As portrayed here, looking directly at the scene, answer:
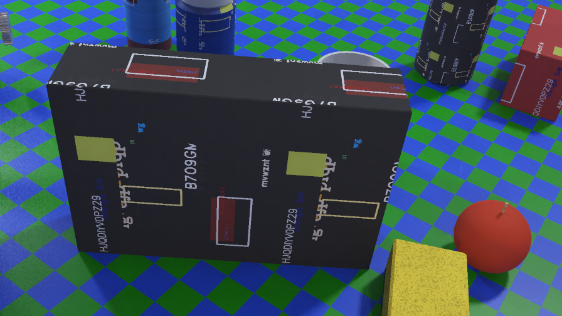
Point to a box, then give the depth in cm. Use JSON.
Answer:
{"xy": [226, 154], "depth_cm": 40.9}

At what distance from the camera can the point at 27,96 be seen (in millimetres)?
627

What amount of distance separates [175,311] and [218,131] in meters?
0.142

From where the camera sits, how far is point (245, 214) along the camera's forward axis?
17.55 inches

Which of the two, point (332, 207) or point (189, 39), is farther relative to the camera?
point (189, 39)

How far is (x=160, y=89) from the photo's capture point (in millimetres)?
380

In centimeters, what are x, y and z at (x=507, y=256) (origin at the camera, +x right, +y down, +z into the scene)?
(17.4, 7.5, 46.1)

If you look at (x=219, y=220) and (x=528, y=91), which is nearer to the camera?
(x=219, y=220)

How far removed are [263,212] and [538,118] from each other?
39.4cm

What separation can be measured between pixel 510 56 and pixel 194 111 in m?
0.547

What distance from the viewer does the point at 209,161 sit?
41.3 cm

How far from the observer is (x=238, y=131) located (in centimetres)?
39.6

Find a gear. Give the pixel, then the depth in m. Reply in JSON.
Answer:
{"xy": [5, 29], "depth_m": 0.603}

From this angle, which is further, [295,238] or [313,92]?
[295,238]

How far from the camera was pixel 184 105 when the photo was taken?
383 millimetres

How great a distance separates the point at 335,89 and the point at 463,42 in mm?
331

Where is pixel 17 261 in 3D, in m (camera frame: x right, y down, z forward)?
(-0.202, 0.080, 0.462)

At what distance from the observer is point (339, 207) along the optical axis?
1.444 feet

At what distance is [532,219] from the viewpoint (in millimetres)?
548
